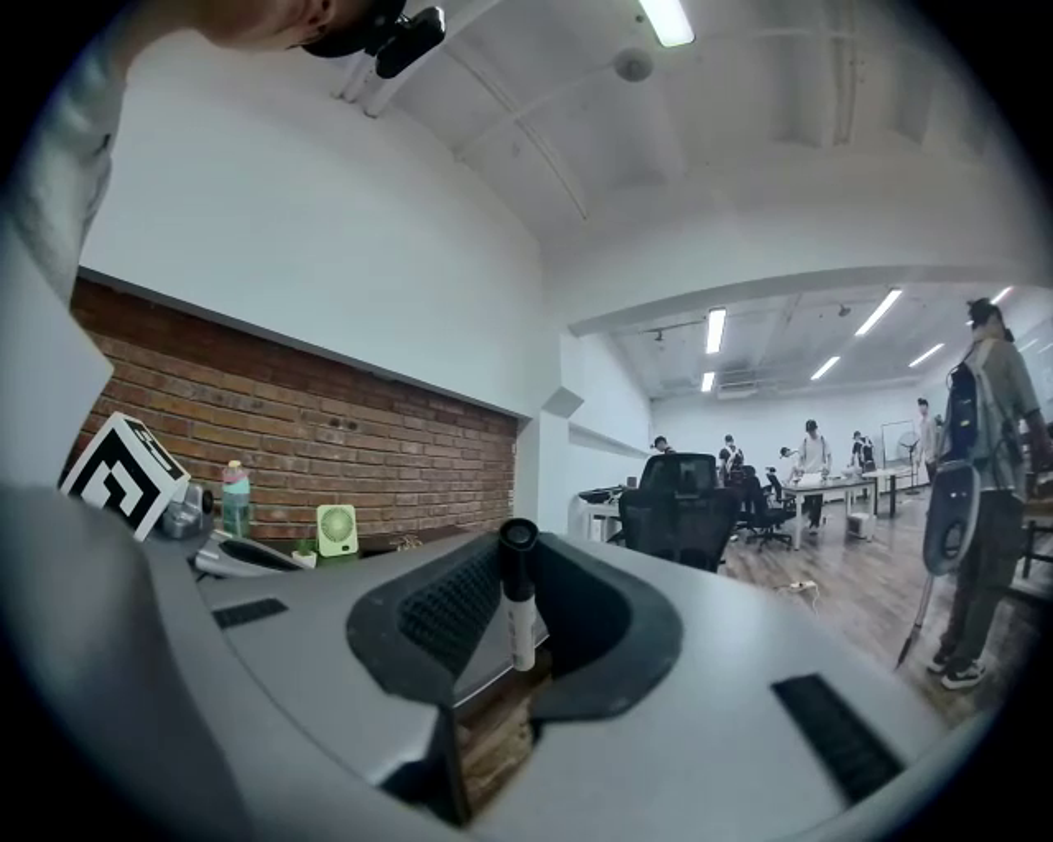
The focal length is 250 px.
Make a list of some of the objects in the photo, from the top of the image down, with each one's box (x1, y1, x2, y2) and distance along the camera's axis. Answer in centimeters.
1. black office chair: [619, 454, 740, 572]; 86.6 cm
2. white table: [581, 503, 620, 543]; 203.4 cm
3. green square fan: [316, 505, 359, 557]; 66.0 cm

